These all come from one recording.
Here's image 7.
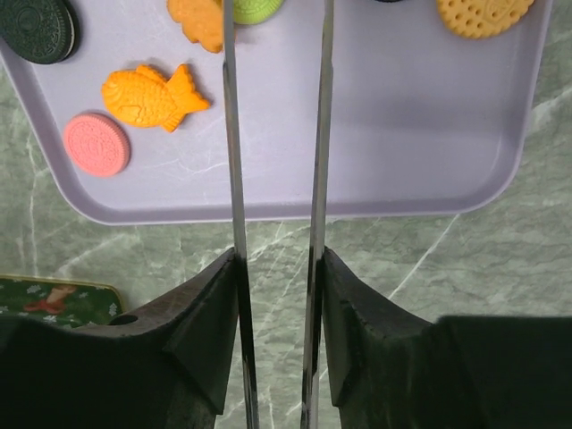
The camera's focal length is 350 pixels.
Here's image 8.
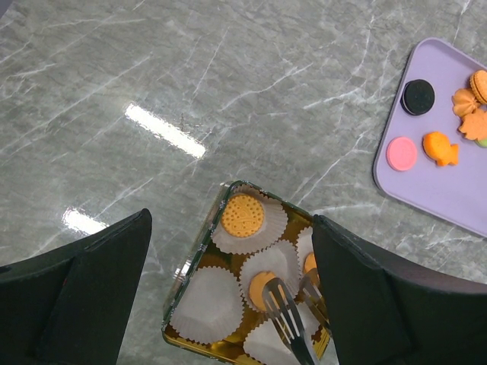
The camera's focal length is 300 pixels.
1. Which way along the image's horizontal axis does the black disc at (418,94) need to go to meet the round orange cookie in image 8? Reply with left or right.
left
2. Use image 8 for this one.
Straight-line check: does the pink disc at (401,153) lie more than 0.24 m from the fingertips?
yes
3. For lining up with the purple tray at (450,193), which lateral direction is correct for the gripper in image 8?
right
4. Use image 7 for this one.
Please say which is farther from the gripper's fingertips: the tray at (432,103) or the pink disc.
the pink disc
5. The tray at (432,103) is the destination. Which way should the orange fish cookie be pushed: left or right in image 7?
right
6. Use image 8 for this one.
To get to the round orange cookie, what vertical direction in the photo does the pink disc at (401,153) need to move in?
down
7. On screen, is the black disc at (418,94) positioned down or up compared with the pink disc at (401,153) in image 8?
up
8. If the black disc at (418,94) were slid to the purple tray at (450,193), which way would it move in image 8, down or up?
down
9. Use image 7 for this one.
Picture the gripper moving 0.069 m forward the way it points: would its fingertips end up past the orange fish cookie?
no
